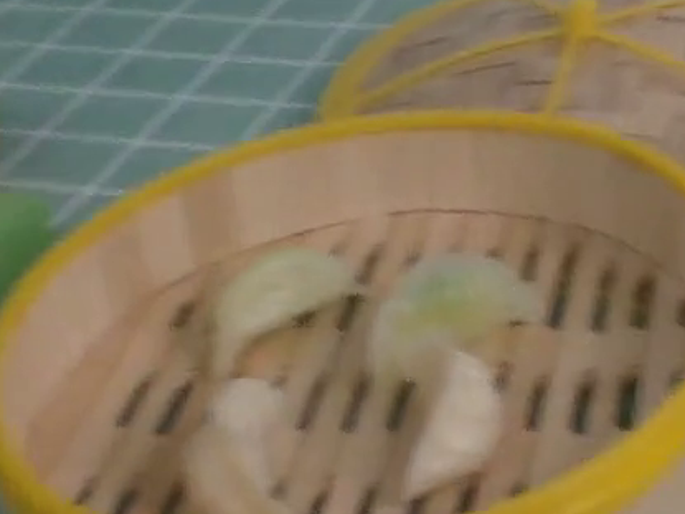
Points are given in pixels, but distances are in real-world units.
The distance separating pixel (63, 475) and pixel (330, 423) is roughly 79 mm.
The distance separating pixel (292, 488) and pixel (258, 75) is roughly 337 mm.
The distance separating pixel (60, 427) and pixel (162, 197) is roughly 91 mm.
From the viewpoint of this photo, pixel (292, 488) is 436 mm away.
Between pixel (162, 197) and pixel (63, 475), the one closer to the camera is pixel (63, 475).
